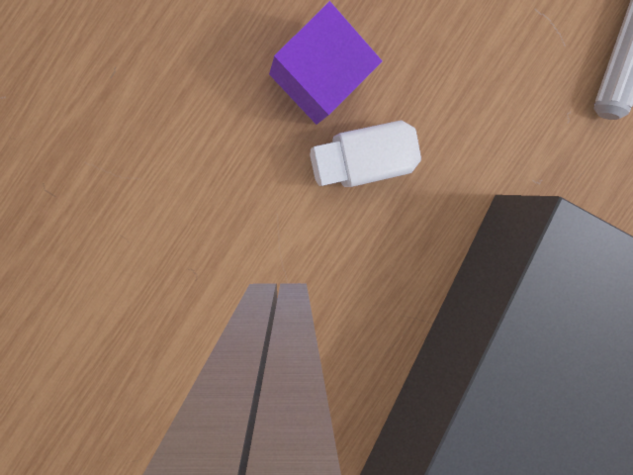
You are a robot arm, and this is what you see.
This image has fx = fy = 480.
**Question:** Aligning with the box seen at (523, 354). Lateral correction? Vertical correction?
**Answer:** Move 9.3 centimetres to the right and 7.1 centimetres down.

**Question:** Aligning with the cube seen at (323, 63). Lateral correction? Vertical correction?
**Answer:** Move 1.1 centimetres to the right and 3.4 centimetres up.

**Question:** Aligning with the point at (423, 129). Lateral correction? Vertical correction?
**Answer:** Move 6.0 centimetres to the right and 0.0 centimetres up.

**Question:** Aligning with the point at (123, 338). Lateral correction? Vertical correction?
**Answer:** Move 8.0 centimetres to the left and 8.1 centimetres down.

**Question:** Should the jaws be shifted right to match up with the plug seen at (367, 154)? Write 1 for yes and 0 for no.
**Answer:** 1

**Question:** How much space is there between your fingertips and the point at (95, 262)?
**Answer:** About 13.5 centimetres.

